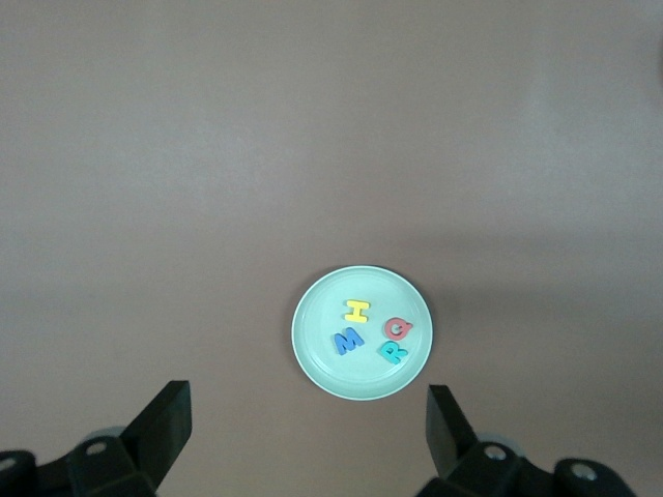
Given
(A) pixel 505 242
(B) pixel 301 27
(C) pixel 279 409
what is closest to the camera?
(B) pixel 301 27

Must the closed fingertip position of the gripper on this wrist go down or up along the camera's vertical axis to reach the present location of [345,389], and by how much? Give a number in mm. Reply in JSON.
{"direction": "down", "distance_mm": 139}

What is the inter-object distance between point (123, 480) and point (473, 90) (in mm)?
582

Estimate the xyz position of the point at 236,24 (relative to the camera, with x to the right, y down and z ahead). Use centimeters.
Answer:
(-13.1, -30.7, 53.4)

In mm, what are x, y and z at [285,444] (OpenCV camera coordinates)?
(-76, 297, 619)

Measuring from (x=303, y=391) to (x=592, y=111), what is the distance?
1.884 feet

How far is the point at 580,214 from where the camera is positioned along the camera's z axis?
1.861 feet

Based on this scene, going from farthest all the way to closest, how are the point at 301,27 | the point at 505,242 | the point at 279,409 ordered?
the point at 279,409 → the point at 505,242 → the point at 301,27

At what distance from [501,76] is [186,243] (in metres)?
0.496

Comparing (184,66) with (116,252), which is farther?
(116,252)

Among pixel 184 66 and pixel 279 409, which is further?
pixel 279 409

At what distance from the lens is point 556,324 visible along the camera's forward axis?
58.9cm

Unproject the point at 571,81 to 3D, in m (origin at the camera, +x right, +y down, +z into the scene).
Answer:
(0.322, -0.234, 0.542)

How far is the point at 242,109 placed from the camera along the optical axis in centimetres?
54.9

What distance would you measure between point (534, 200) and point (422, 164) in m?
0.168

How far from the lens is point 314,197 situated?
566 mm

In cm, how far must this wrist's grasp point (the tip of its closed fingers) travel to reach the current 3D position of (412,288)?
41.0

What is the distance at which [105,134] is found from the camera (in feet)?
1.820

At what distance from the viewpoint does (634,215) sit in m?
0.567

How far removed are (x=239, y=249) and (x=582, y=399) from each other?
563 millimetres

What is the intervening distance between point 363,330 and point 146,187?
37.1 cm

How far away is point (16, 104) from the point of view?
55.0 cm

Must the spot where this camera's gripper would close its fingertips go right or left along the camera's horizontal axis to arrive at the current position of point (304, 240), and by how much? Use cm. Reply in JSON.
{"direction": "left", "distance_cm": 3.3}

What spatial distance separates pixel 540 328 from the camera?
591 mm

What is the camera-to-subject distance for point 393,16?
1.744ft

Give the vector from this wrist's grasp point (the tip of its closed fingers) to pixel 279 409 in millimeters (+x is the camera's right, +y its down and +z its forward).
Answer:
(-74, 177, 447)
